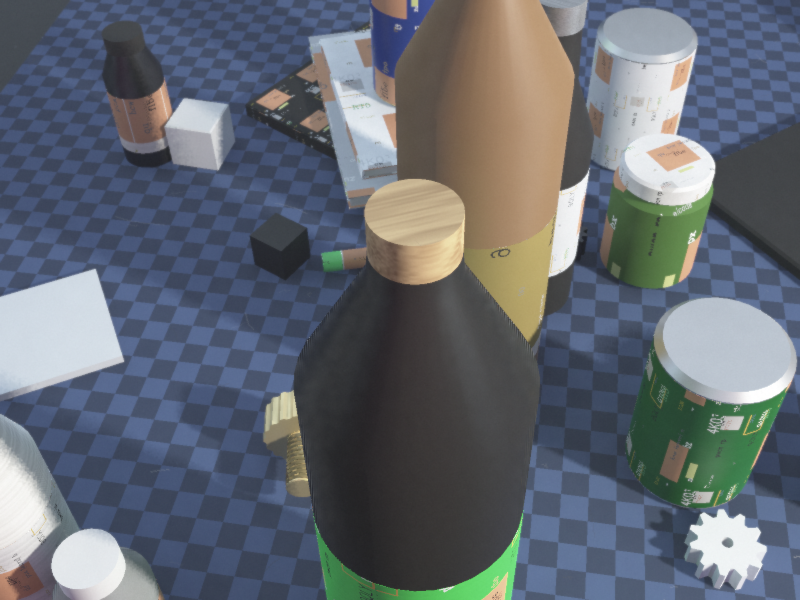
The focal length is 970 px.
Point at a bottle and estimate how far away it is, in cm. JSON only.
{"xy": [417, 415], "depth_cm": 30.8}
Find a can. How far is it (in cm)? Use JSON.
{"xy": [707, 400], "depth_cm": 49.5}
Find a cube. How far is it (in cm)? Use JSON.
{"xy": [200, 134], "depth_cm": 76.7}
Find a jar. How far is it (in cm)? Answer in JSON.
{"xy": [657, 210], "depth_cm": 63.5}
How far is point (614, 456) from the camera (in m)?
0.596
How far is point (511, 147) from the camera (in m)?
0.454
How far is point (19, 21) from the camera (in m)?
2.170
